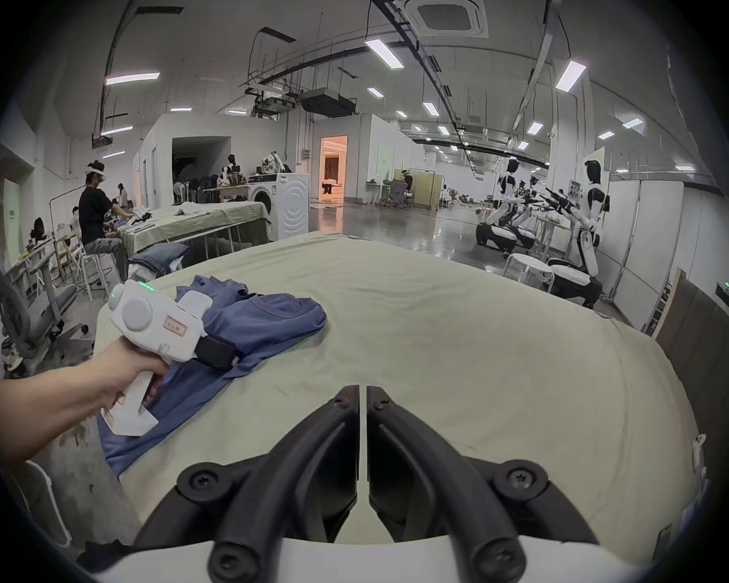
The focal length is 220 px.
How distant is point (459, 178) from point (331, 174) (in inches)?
181.33

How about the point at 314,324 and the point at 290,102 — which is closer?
the point at 314,324

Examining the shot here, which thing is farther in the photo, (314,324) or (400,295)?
(400,295)

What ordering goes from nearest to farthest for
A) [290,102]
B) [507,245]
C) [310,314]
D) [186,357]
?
[186,357] → [310,314] → [507,245] → [290,102]

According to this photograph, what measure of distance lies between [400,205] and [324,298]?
718.1 cm

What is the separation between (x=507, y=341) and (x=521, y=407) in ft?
0.64

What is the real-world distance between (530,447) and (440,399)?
166mm

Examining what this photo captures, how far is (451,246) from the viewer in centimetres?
325.0

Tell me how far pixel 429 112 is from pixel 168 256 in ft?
27.27

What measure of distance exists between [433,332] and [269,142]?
8.40 meters

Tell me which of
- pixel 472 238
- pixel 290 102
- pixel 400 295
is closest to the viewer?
pixel 400 295

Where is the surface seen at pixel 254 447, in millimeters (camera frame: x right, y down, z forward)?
(-133, 190, 208)

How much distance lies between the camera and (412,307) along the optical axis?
21.64 inches

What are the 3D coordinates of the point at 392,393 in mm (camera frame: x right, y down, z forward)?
(42, 152, 312)

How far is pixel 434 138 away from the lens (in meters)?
6.68

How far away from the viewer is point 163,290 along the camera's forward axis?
1.698ft

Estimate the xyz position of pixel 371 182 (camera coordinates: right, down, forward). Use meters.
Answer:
(0.237, -3.621, 6.902)

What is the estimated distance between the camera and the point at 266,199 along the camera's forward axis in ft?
7.88

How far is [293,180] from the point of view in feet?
8.02

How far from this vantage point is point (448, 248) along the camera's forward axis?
10.151 feet

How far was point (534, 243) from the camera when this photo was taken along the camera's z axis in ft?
12.68

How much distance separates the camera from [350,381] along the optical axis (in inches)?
12.96

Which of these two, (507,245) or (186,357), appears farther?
(507,245)
